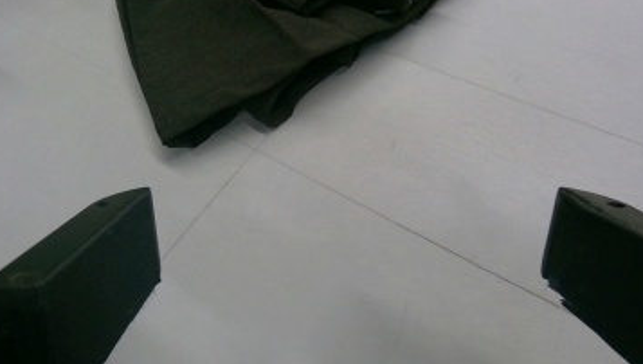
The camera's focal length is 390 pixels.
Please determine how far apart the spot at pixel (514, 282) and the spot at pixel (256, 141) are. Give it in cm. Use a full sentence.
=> The spot at pixel (514, 282) and the spot at pixel (256, 141) are 13 centimetres apart.
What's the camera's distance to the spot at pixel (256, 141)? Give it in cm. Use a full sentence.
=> The z-distance from the camera to the spot at pixel (256, 141) is 19 centimetres.
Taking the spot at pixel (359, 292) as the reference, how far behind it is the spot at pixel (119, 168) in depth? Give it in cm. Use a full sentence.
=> From the viewpoint, the spot at pixel (119, 168) is farther than the spot at pixel (359, 292) by approximately 4 centimetres.
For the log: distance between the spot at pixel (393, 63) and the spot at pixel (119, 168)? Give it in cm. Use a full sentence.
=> The Euclidean distance from the spot at pixel (393, 63) to the spot at pixel (119, 168) measures 15 centimetres.
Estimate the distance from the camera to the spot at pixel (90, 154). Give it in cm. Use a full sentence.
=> The spot at pixel (90, 154) sits 19 centimetres from the camera.
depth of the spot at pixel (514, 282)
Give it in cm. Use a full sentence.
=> In camera coordinates, the spot at pixel (514, 282) has a depth of 15 centimetres.
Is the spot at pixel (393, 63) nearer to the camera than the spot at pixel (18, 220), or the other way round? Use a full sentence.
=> Comparing how far the spot at pixel (18, 220) and the spot at pixel (393, 63) are from the camera, the nearer is the spot at pixel (18, 220).
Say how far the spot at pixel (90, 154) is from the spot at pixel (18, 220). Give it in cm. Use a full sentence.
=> A string stretched from the spot at pixel (90, 154) to the spot at pixel (18, 220) would measure 4 centimetres.
